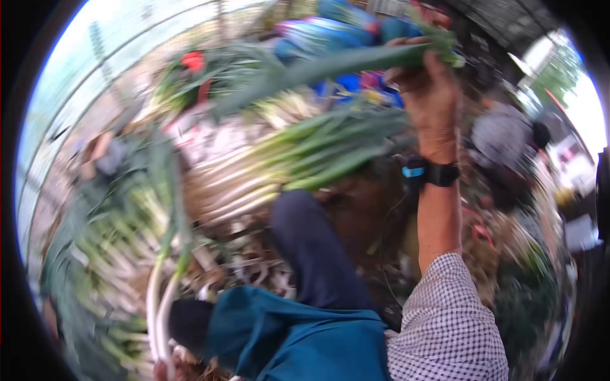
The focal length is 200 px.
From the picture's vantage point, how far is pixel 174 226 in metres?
0.600

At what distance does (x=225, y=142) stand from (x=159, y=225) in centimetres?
57.8

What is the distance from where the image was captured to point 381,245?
0.885m

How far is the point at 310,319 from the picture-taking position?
0.393 meters

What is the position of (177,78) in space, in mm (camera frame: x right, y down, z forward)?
(-973, -843, 946)

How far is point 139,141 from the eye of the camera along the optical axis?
77.3cm

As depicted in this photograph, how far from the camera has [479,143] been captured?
88.0 cm

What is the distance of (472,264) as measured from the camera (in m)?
0.576

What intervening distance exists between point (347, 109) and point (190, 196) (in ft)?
2.256

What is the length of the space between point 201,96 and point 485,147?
5.868 ft

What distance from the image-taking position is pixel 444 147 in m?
0.227

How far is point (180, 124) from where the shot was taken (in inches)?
36.73

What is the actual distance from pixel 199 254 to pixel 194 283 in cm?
12.4

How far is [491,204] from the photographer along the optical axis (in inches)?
46.30

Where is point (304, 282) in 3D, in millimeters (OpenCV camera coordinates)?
(-22, 200, 425)

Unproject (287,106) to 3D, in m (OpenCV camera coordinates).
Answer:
(-0.150, -0.506, 1.005)
